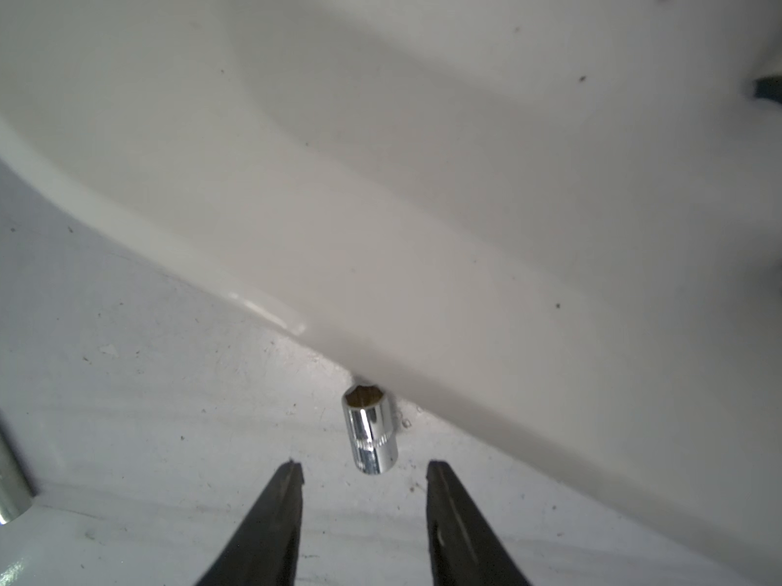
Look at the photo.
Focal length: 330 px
Along the gripper's pointing direction, how far is the fingertip plane from the short socket @ (365, 401)? Round it. Use a full sentence. Answer: Looking down the gripper's axis, the fingertips are behind the short socket @ (365, 401) by 0.03 meters.
